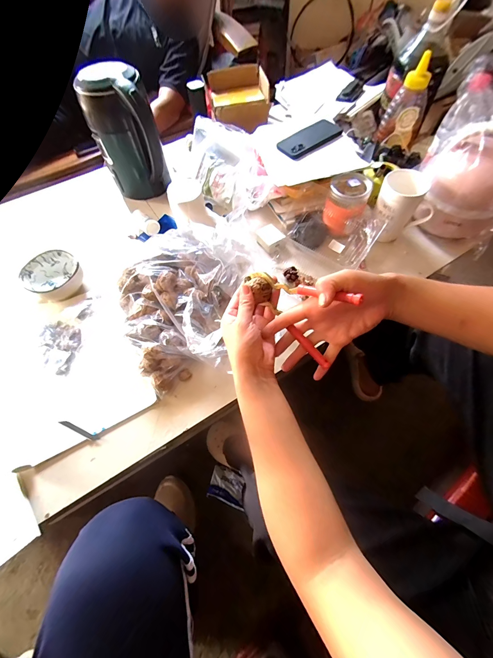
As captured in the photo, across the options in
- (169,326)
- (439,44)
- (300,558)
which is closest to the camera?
(300,558)

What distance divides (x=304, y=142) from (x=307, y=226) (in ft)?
0.73

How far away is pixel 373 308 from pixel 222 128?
572mm

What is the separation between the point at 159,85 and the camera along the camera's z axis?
1002 mm

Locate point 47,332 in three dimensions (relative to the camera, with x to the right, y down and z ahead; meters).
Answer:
(-0.366, 0.007, 0.501)

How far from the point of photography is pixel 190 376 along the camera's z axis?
48.9cm

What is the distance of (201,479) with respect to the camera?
0.79 m

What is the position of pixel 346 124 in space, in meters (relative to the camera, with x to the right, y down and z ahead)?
(0.272, -0.556, 0.745)

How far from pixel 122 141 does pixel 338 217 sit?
1.637 ft

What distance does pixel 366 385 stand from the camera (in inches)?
33.51

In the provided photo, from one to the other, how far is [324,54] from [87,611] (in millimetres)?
1996

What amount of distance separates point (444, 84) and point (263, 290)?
1523 millimetres

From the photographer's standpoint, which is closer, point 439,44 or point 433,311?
point 433,311

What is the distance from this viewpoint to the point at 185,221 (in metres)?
0.53

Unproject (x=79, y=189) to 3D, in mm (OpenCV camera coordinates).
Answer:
(-469, -392, 768)

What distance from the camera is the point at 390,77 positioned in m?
0.69

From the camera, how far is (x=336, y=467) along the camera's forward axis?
2.849 ft

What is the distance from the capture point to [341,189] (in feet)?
1.89

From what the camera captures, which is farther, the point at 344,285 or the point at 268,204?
the point at 268,204

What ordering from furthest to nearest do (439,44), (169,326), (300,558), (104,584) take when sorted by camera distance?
(439,44), (169,326), (104,584), (300,558)

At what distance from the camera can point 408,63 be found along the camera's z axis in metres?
0.64

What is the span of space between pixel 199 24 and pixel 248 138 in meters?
0.76
